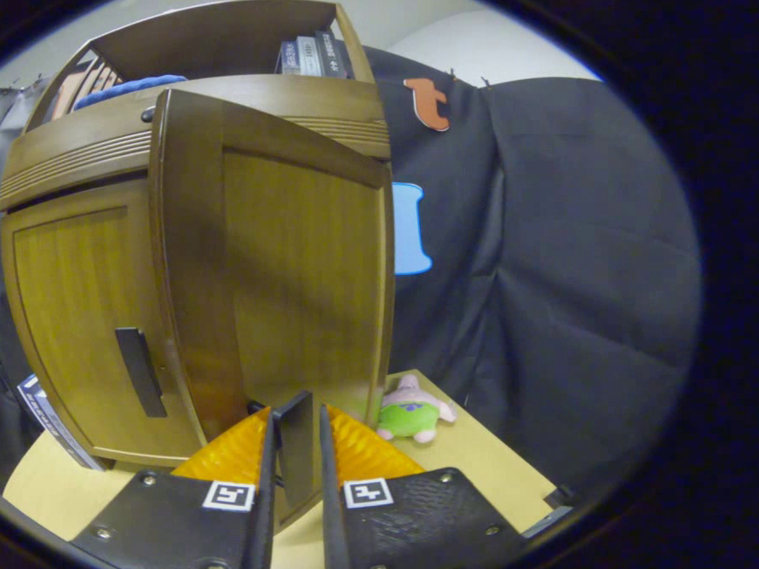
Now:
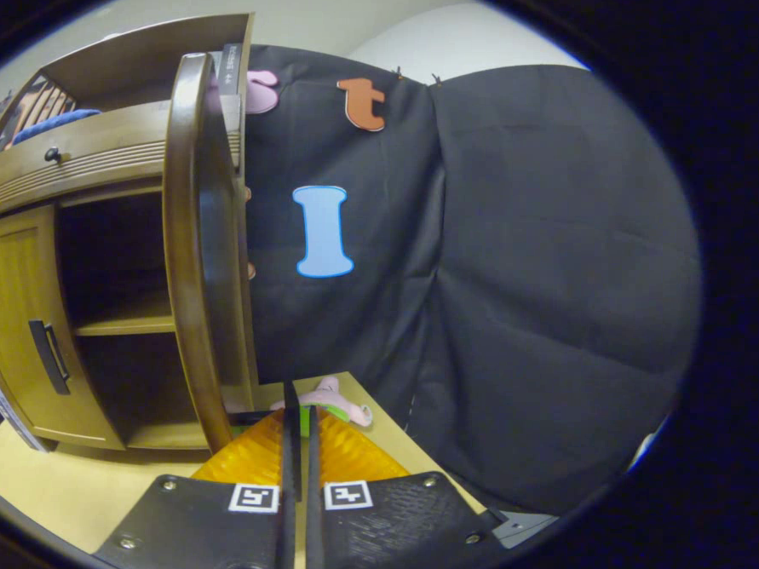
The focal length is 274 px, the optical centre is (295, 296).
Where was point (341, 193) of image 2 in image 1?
[418, 191]
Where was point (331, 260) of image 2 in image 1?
[413, 257]
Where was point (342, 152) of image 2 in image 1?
[415, 151]
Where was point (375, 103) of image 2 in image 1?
[439, 103]
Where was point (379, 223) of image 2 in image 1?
[451, 222]
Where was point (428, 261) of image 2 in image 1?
[490, 261]
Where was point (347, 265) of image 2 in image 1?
[427, 262]
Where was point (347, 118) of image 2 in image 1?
[417, 117]
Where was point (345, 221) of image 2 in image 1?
[423, 218]
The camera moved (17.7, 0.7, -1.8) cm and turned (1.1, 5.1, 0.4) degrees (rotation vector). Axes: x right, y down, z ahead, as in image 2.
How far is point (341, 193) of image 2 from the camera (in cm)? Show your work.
Same point in image 1: (418, 191)
Lens distortion: too large to triangulate
Depth ≈ 82.9 cm
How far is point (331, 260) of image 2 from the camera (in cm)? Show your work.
Same point in image 1: (413, 257)
Lens distortion: too large to triangulate
Depth ≈ 85.2 cm
